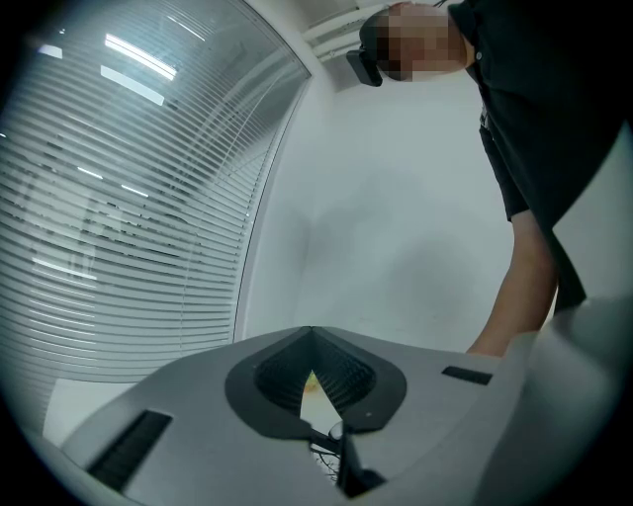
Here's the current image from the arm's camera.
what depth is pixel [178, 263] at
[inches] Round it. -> 11 in
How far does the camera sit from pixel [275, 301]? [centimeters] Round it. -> 55 cm
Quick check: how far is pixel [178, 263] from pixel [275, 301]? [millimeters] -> 357 mm
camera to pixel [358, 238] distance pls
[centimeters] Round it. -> 60 cm
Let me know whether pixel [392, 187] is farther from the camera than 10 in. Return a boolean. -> true
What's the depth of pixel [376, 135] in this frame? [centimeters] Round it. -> 65 cm
